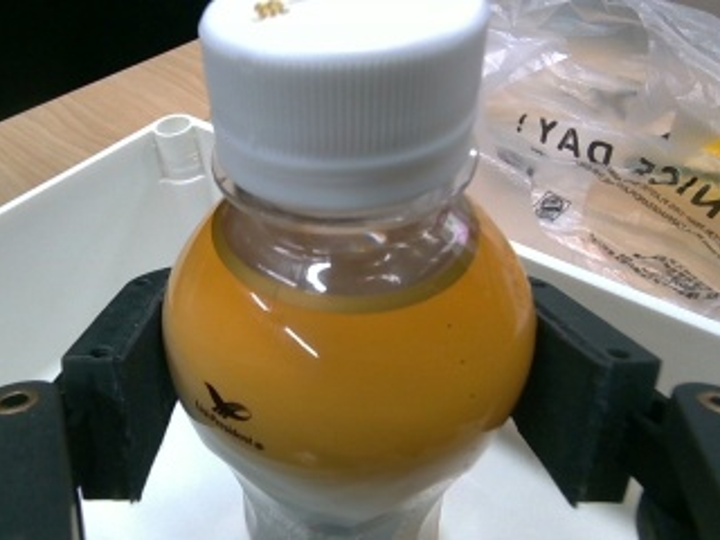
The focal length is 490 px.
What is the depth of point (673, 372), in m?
0.119
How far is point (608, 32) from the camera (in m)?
0.256
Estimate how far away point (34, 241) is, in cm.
19.4
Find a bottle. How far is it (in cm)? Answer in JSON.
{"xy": [349, 309], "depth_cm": 6.4}
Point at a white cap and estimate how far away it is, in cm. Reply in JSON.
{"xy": [343, 77], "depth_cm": 5.0}
